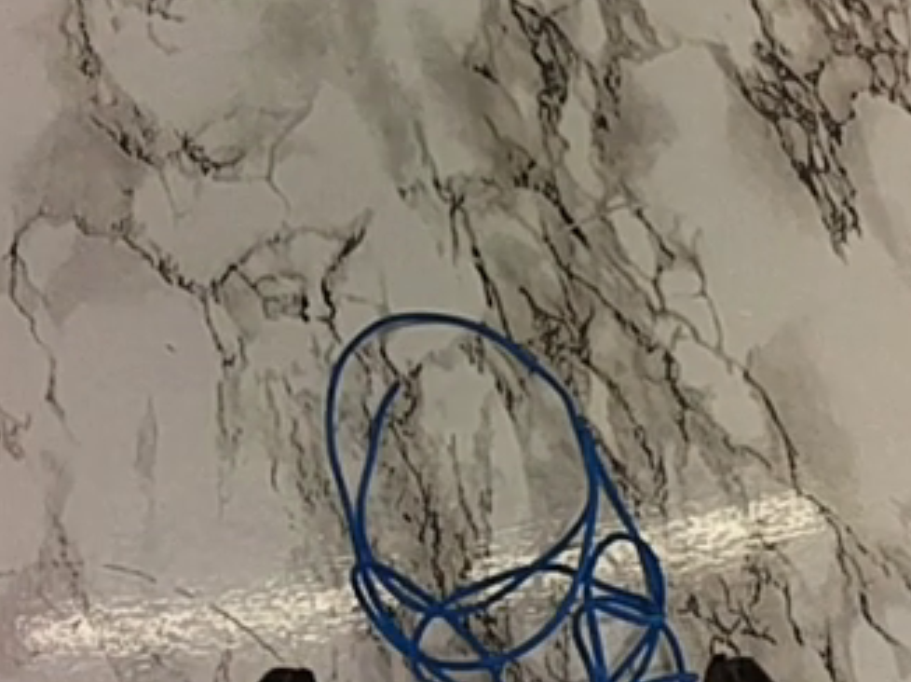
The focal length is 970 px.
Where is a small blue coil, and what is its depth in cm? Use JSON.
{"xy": [635, 677], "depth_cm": 21.6}
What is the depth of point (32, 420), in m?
0.229
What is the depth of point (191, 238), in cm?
25.1
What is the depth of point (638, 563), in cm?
22.9
